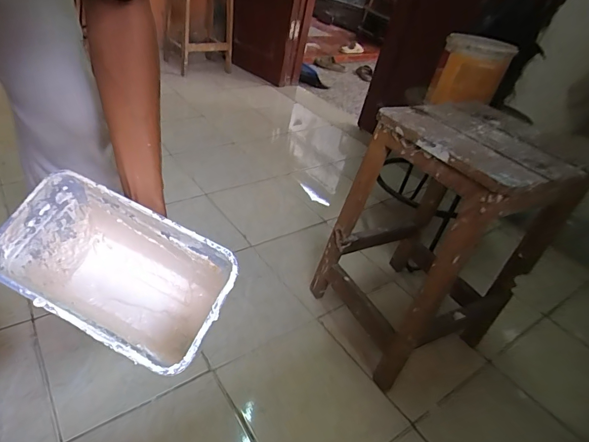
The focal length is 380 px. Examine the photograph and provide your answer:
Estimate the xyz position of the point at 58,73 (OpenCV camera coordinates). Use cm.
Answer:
(-30.4, -19.0, 44.9)

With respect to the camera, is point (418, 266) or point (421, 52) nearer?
point (418, 266)

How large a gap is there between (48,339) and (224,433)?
436 mm

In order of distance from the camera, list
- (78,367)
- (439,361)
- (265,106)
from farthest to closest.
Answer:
(265,106) → (439,361) → (78,367)

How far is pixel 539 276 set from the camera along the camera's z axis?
1.185m

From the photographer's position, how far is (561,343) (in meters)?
1.243

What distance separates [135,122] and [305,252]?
925 millimetres

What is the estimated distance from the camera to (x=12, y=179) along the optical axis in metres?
1.267

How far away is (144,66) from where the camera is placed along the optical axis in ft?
1.338

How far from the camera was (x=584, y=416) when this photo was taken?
118.1cm

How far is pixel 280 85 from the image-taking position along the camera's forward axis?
96.96 inches

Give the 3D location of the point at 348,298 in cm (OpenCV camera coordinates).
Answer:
(12.2, 18.6, 92.6)

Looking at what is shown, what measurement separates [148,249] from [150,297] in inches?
2.22

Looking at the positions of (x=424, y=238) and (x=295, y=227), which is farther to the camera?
(x=295, y=227)

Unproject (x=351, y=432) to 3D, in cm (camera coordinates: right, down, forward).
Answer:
(10.8, 42.3, 77.6)

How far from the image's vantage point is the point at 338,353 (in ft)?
3.061

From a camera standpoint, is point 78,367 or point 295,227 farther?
point 295,227

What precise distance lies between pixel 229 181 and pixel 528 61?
3.457ft

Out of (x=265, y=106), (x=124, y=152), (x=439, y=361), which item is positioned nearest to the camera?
(x=124, y=152)

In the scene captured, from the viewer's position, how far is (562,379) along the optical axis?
1.245 meters

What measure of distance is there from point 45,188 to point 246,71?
93.05 inches

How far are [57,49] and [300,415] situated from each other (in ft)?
2.519

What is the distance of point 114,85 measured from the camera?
15.64 inches
